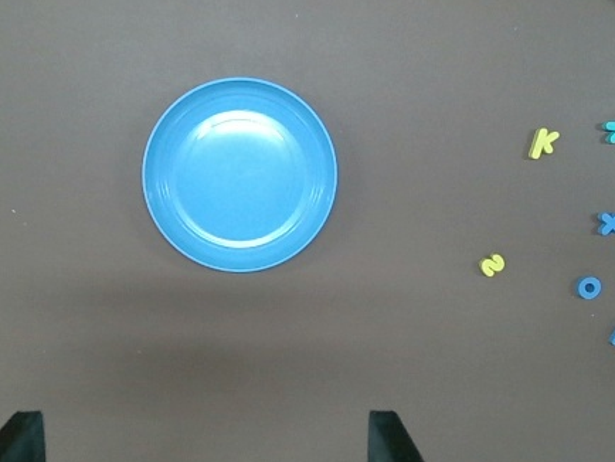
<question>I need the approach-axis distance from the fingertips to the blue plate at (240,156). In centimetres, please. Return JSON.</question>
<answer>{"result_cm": 41.8}</answer>
